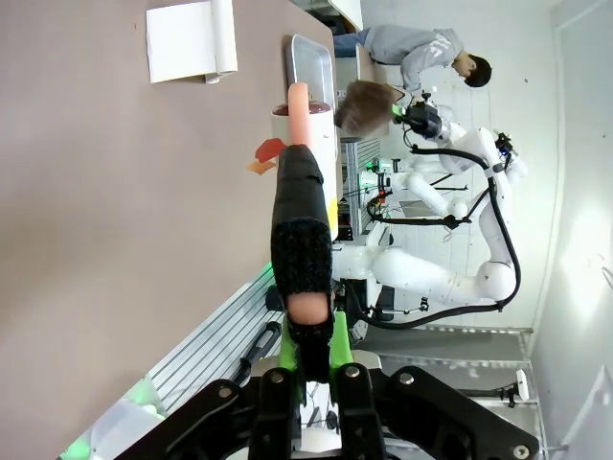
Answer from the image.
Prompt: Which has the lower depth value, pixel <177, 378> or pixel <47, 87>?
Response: Pixel <47, 87>.

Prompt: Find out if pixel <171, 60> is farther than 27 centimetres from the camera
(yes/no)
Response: Yes.

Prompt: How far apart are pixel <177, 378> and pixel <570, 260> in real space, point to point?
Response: ~378.2 centimetres.

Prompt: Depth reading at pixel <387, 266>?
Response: ~101.4 centimetres.

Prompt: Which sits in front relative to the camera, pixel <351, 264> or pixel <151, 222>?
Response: Pixel <151, 222>.

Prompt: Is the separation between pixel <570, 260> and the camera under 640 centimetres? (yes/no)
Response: Yes.

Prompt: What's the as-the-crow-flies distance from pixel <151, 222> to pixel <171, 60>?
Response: ~20.6 centimetres.

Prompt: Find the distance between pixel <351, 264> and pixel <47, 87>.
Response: ~94.6 centimetres.

